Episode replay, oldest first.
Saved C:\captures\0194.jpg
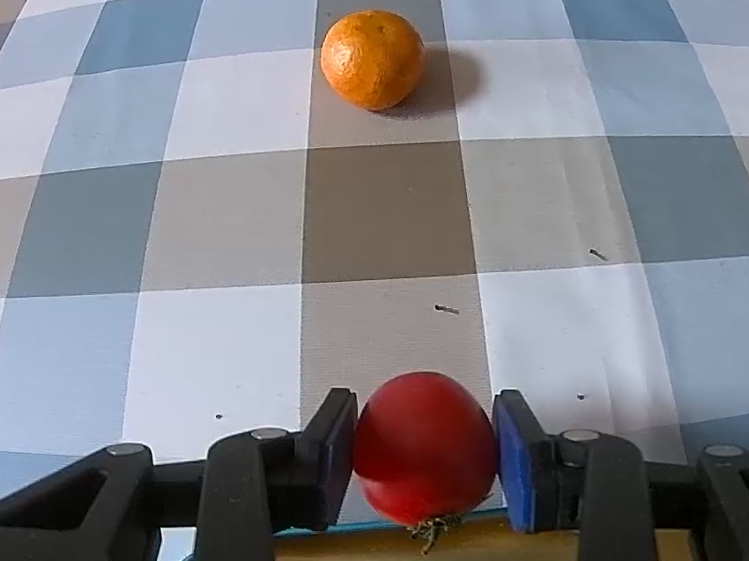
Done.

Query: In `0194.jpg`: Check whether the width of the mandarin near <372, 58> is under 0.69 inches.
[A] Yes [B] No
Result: [B]
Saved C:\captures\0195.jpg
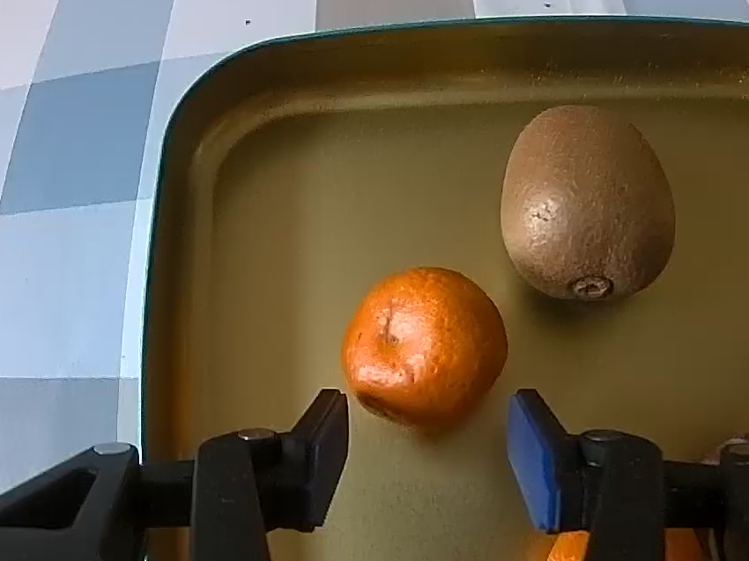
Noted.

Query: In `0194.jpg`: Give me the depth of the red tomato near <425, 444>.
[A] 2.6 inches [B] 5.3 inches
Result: [B]
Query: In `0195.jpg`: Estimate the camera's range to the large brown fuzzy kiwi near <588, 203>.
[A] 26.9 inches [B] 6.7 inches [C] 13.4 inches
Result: [B]
